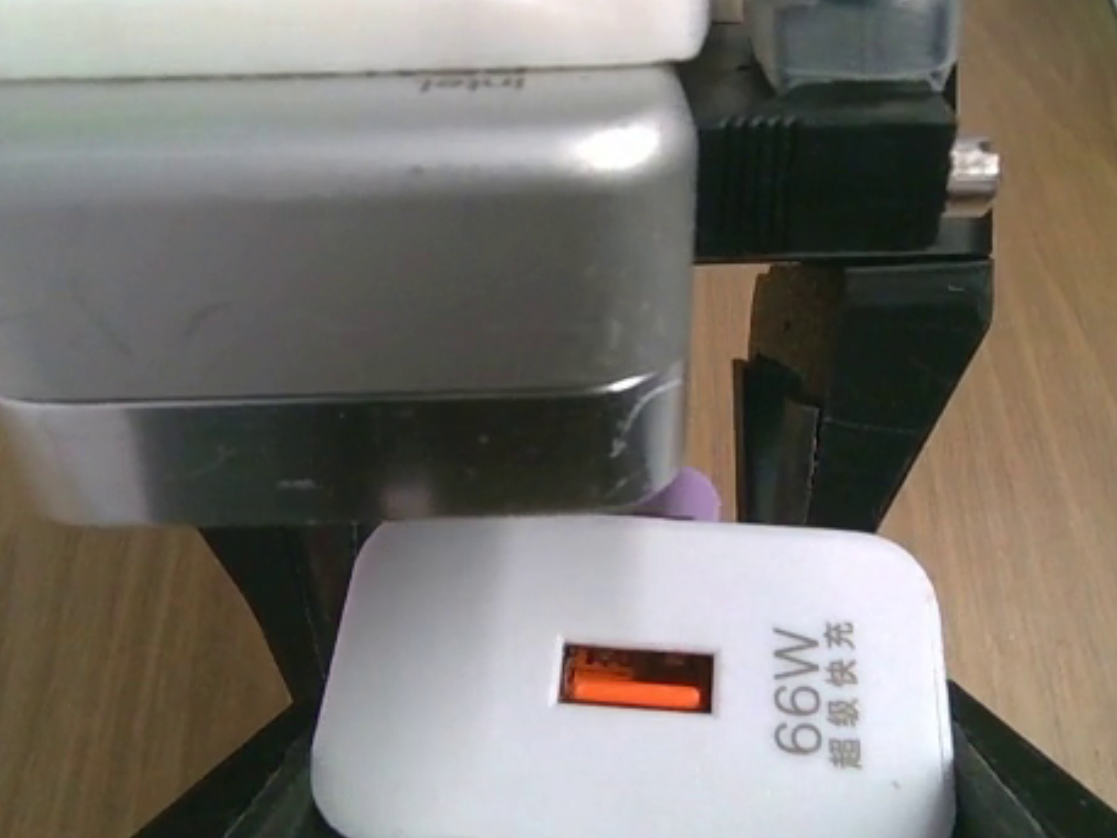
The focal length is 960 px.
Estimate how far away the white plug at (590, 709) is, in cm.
7.9
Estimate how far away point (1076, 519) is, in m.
0.24
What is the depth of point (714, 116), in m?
0.06
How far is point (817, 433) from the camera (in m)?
0.12
